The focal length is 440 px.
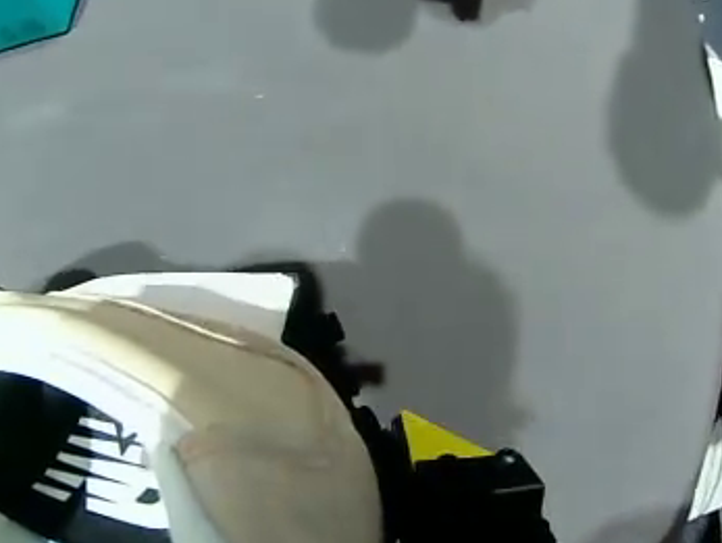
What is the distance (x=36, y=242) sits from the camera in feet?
0.96

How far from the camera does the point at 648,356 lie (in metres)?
0.30

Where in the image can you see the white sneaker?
(152, 458)

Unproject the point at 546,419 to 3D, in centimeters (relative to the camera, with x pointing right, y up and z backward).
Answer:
(14.0, -11.4, -30.2)

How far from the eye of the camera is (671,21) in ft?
0.97

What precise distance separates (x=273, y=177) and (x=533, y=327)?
213 millimetres

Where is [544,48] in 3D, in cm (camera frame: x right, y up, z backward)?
(14.5, 17.7, -29.7)

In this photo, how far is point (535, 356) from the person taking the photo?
0.30m

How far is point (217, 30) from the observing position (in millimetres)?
293

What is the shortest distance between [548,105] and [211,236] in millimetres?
268

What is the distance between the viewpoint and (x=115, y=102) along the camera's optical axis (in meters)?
0.29

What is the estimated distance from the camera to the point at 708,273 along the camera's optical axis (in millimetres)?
303

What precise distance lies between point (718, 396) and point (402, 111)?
1.282 feet

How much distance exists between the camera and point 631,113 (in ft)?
0.98

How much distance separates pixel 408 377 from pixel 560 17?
0.32 meters
